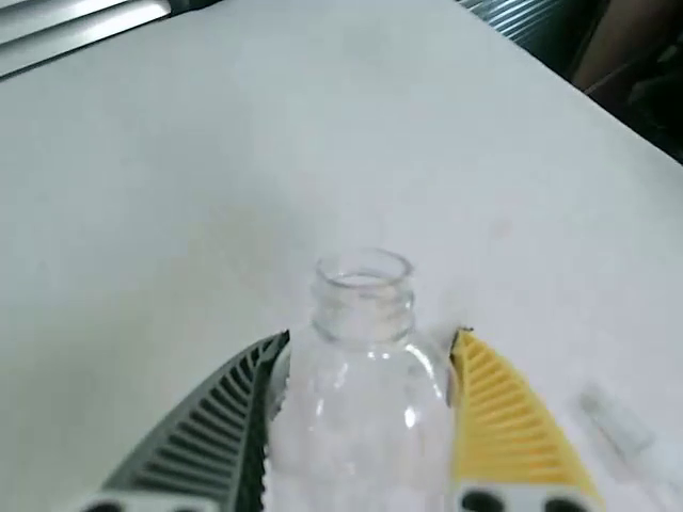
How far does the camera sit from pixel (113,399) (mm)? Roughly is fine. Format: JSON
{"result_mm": 238}
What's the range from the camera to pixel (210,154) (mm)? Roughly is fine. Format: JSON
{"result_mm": 316}
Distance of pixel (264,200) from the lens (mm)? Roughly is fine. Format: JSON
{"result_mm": 303}
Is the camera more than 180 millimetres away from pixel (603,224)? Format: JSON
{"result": true}
